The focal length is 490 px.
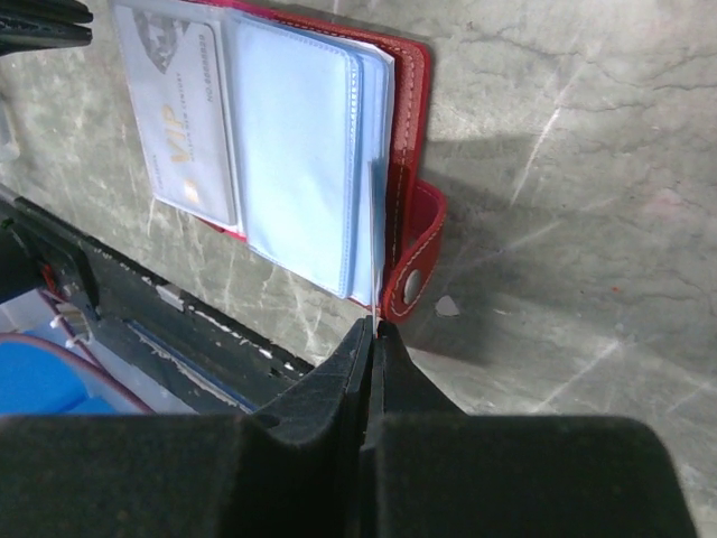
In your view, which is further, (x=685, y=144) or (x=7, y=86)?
(x=7, y=86)

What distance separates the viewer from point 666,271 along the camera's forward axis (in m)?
0.120

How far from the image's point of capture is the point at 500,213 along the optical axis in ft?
0.475

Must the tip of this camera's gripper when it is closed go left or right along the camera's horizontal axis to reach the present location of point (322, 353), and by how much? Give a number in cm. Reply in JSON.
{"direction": "left", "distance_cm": 2.3}

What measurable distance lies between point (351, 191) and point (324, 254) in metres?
0.036

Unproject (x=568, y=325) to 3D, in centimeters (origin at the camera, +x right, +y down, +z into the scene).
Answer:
(6.5, 1.8, 14.7)

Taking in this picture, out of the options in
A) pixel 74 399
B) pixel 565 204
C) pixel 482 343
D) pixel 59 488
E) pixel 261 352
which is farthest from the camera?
pixel 74 399

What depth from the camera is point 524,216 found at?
5.51 inches

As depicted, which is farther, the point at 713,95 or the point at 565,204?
the point at 565,204

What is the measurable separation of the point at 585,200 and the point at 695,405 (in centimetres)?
6.8

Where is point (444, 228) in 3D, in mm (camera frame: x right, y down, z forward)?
(29, -14, 160)

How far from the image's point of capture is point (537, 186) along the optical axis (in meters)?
0.133

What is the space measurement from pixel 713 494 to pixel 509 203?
110mm

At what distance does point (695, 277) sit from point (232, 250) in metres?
0.204

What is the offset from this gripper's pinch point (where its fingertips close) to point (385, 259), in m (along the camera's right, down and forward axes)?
(0.005, -0.022, 0.030)

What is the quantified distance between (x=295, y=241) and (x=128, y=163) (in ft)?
0.469

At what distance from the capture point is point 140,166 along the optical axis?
278 millimetres

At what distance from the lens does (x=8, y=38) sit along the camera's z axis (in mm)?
183

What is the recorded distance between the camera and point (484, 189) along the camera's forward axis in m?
0.145

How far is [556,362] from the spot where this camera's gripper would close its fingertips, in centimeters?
6.2

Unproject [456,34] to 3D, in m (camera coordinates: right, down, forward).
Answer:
(0.027, -0.063, 0.129)

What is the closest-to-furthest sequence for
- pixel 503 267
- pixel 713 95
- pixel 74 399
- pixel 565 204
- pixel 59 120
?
pixel 713 95 < pixel 565 204 < pixel 503 267 < pixel 59 120 < pixel 74 399

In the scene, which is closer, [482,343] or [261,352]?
[482,343]

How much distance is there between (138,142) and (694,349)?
267mm

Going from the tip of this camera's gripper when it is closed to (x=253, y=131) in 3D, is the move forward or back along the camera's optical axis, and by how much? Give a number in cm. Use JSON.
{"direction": "forward", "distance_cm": 3.9}

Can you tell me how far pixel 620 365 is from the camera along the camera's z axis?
0.464 ft

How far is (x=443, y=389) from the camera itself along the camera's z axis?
19.9 cm
